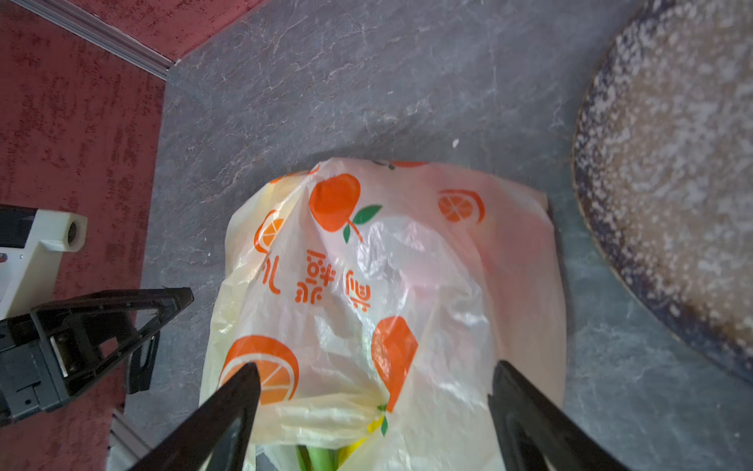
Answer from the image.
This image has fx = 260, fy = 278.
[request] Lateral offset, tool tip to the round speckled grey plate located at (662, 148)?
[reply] Right: 19.0 centimeters.
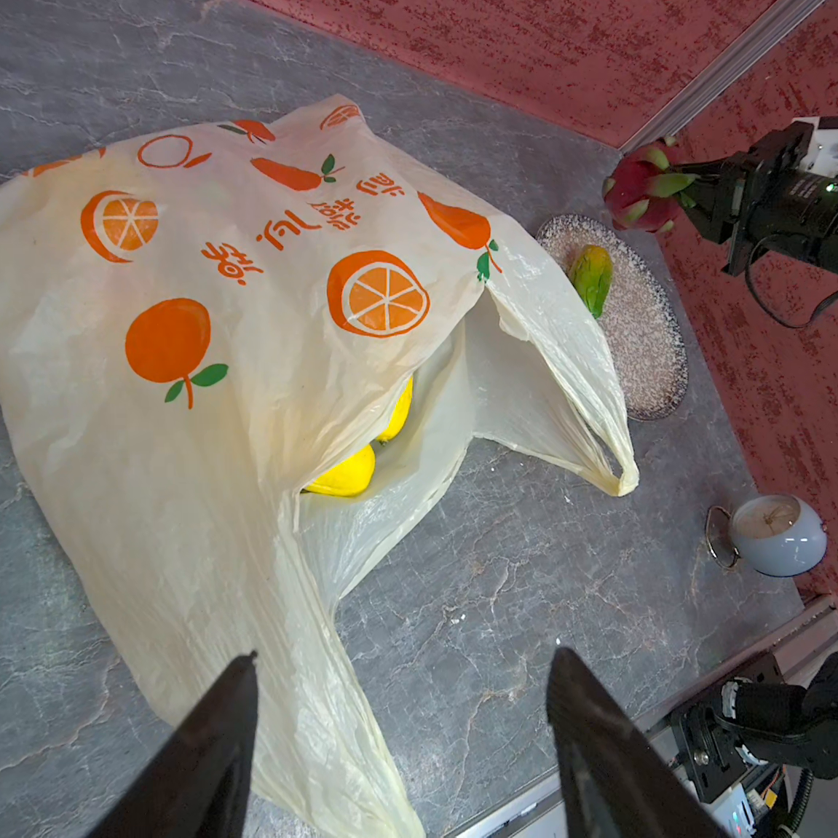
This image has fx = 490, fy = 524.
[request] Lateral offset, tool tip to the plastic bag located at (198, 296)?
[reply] Left: 10.0 centimeters.
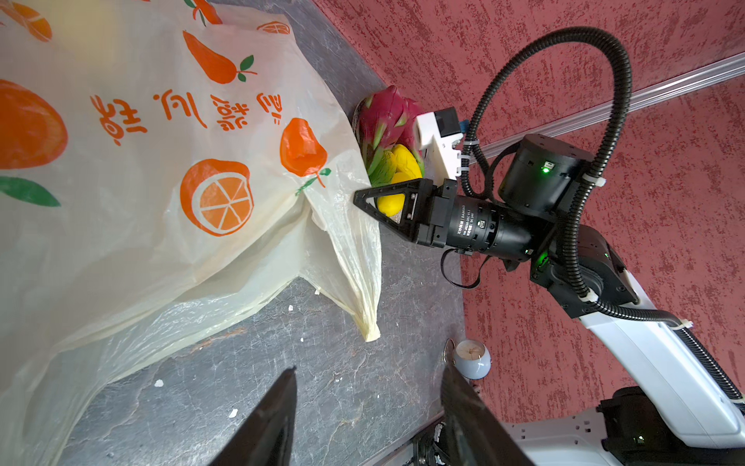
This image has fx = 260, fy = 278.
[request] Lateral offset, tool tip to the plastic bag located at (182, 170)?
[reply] Left: 11.9 centimeters.
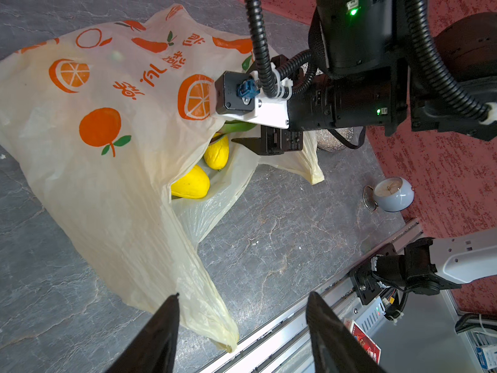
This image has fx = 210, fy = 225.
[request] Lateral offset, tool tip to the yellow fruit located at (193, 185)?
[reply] Left: 7.4 centimeters.
